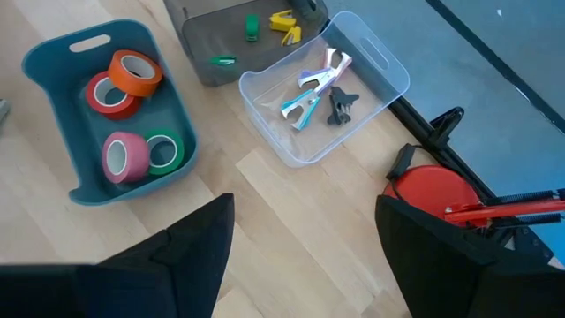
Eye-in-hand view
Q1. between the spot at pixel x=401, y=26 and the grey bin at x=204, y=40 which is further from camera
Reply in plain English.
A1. The spot at pixel x=401, y=26, I'd say.

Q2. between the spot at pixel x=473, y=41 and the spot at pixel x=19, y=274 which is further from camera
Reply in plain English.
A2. The spot at pixel x=473, y=41, I'd say.

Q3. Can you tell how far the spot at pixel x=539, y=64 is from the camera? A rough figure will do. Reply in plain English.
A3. Its depth is about 1.6 metres.

